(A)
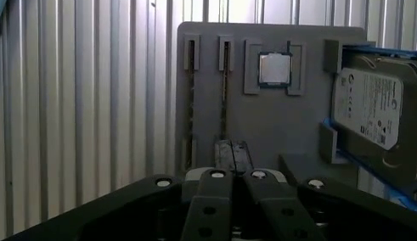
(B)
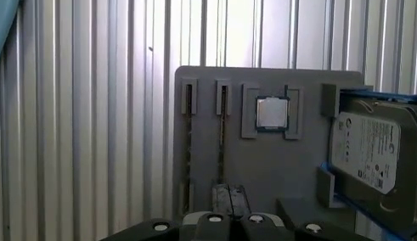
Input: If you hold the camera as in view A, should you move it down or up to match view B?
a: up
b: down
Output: a
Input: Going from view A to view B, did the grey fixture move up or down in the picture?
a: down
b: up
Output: a
